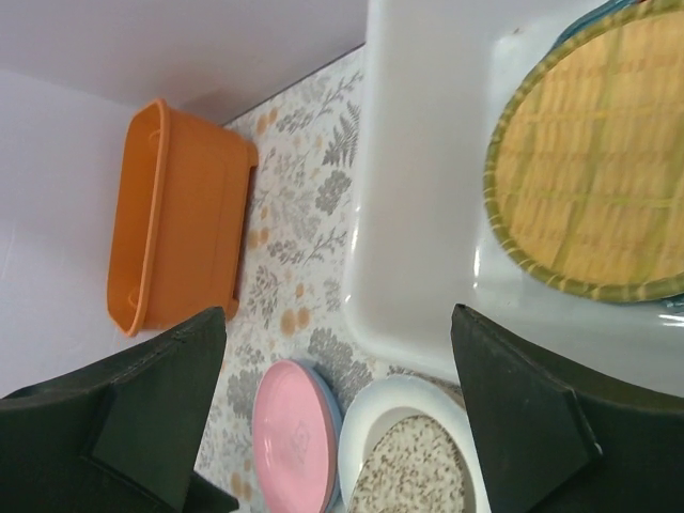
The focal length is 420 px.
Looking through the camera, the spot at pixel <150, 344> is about 10.4 centimetres away.
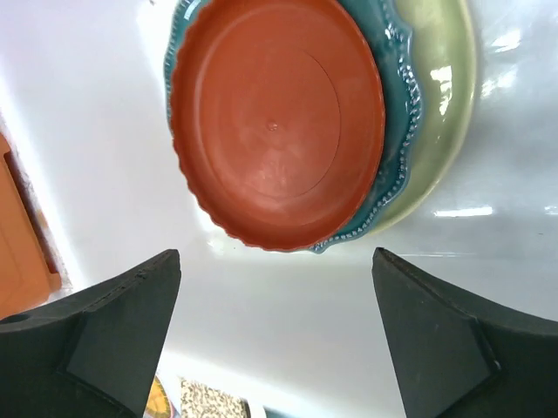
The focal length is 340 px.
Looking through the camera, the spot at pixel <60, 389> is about 6.9 centimetres away.
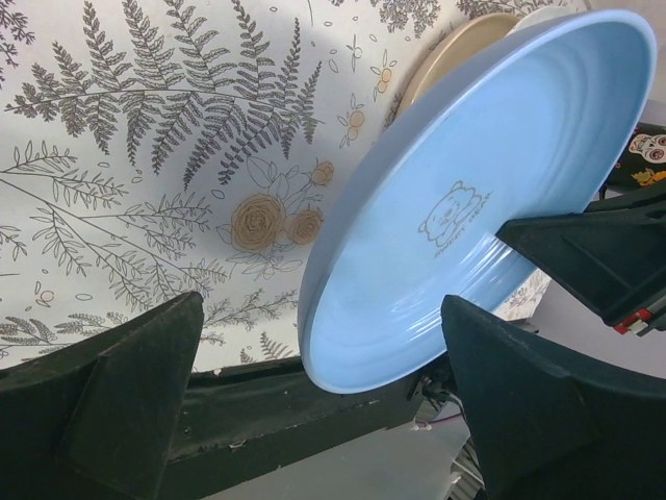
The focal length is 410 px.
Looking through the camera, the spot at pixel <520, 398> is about 8.9 centimetres away.
